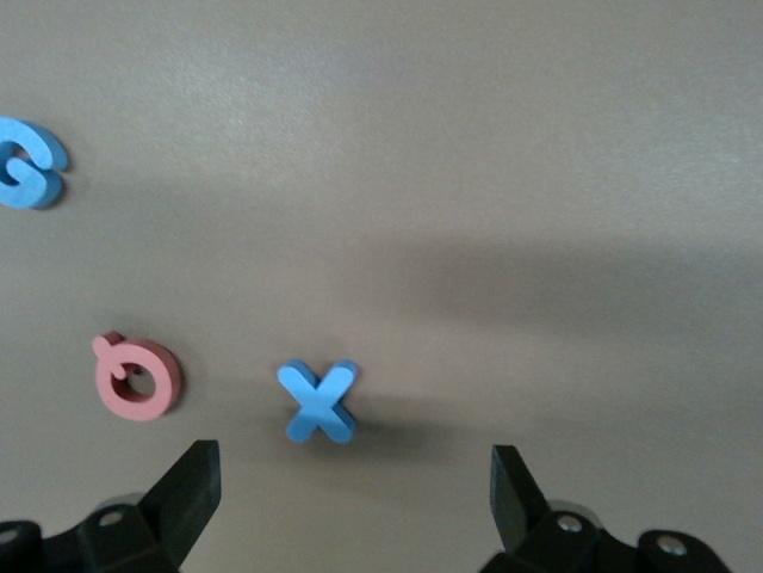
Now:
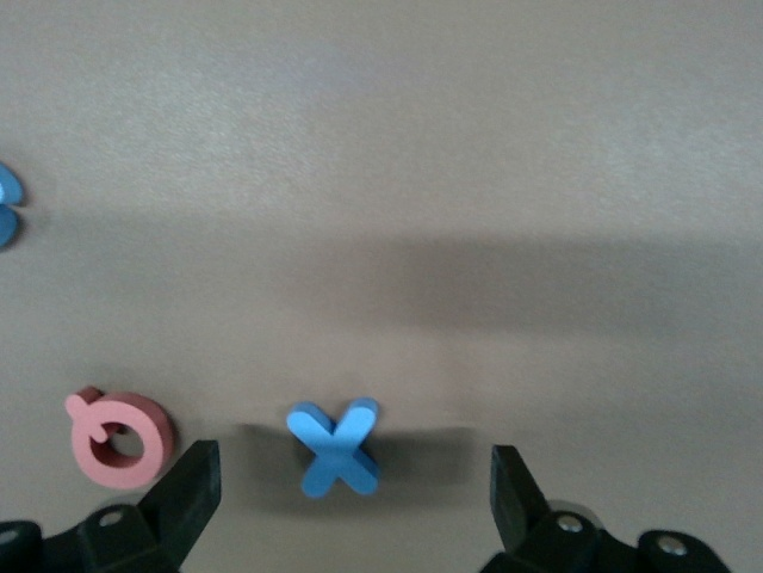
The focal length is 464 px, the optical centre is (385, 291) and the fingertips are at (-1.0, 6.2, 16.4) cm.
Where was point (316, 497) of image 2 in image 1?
[298, 441]
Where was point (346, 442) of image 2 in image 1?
[327, 397]
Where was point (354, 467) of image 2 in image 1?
[333, 418]
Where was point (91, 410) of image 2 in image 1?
[113, 351]
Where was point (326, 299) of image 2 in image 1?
[319, 272]
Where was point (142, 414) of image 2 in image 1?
[156, 358]
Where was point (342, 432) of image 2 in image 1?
[325, 388]
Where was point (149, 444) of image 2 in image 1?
[160, 384]
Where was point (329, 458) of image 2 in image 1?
[312, 410]
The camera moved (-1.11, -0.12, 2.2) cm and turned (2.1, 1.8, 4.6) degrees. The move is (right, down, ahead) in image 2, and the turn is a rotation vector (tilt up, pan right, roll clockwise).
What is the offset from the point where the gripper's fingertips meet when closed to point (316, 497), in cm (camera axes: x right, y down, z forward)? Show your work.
Match in image 1: (298, 441)
Lens distortion: small
Without the rotation = (298, 441) rotated by (-2.1, -1.8, -4.6) degrees = (295, 468)
Parallax in y = 468 - 497 = -29 px
Pixels from centre = 468 - 291 = 177 px
Depth = (focal length * move down - pixels from centre * move ahead) / parallax = (464 * (-0.12) - 177 * 2.2) / (-29) = (-55.68 - 389.4) / (-29) = -445.08 / (-29) = 15.3 cm
Right of the camera = (x - centre x) * depth / focal length = (316 - 385) * 15.3 / 464 = -2.3 cm
Down from the camera = (y - centre y) * depth / focal length = (497 - 291) * 15.3 / 464 = 6.8 cm
Offset = (right, down, depth) - fingertips = (-2.3, 6.8, 15.3) - (-1.0, 6.2, 16.4) = (-1.3, 0.6, -1.1) cm
Between the fingers? yes
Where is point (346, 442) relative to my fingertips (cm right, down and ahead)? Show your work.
Match in image 1: (327, 397)
Lens distortion: small
Without the rotation = (327, 397) rotated by (-2.1, -1.8, -4.6) degrees = (321, 420)
Parallax in x = 321 - 346 = -25 px
Pixels from centre = 321 - 385 = -64 px
Depth = (focal length * move right - pixels from centre * move ahead) / parallax = (464 * (-1.11) - (-64) * 2.2) / (-25) = (-515.04 - (-140.8)) / (-25) = -374.24 / (-25) = 15.0 cm
Right of the camera = (x - centre x) * depth / focal length = (346 - 385) * 15.0 / 464 = -1.3 cm
Down from the camera = (y - centre y) * depth / focal length = (442 - 291) * 15.0 / 464 = 4.9 cm
Offset = (right, down, depth) - fingertips = (-1.3, 4.9, 15.0) - (-1.0, 6.2, 16.4) = (-0.3, -1.3, -1.4) cm
Between the fingers? maybe
